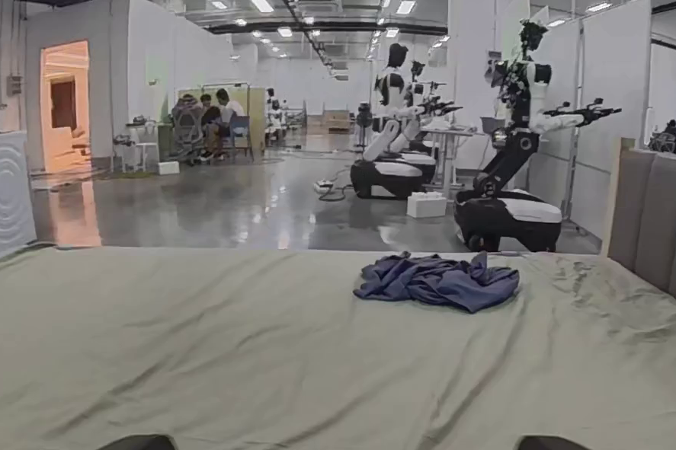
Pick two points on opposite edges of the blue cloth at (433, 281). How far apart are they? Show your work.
Real span ≈ 34.4 cm
Edges: (364, 280), (518, 284)
Span in pixels = sqrt((518 - 364)^2 + (284 - 280)^2) = 154 px
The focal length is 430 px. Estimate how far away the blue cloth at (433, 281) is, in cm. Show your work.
Distance from the camera = focal length * real span / span in pixels = 430 * 34.4 / 154 = 96.1 cm
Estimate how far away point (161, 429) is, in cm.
48.2
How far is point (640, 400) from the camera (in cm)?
53.0
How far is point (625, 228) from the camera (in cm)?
109.6
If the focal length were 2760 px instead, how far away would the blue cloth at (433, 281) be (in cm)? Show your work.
Distance from the camera = focal length * real span / span in pixels = 2760 * 34.4 / 154 = 616.5 cm
